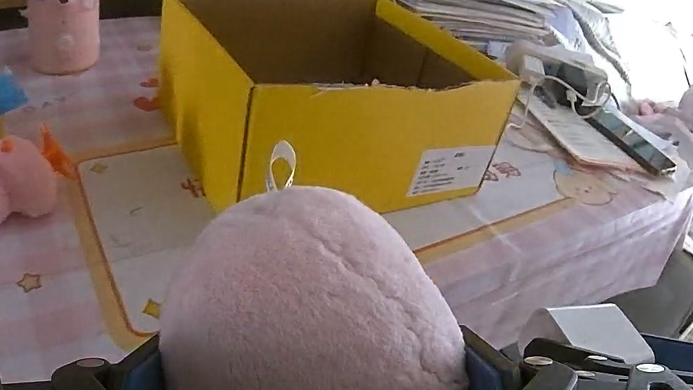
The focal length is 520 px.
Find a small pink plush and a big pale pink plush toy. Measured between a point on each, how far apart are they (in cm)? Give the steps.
Small pink plush: pixel (3, 185), depth ~ 30.2 cm
Big pale pink plush toy: pixel (309, 322), depth ~ 10.8 cm
Offset in the image plane ~ 21.6 cm
Depth offset = 30.2 - 10.8 = 19.4 cm
Distance = sqrt(offset in the image plane**2 + depth offset**2) = sqrt(21.6**2 + 19.4**2) = 29.0 cm
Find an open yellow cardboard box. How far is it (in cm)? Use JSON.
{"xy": [371, 122], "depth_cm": 34.1}
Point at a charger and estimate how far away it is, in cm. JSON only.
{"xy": [532, 69], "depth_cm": 68.5}
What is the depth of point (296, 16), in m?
0.494
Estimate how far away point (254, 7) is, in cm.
46.8
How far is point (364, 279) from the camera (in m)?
0.113
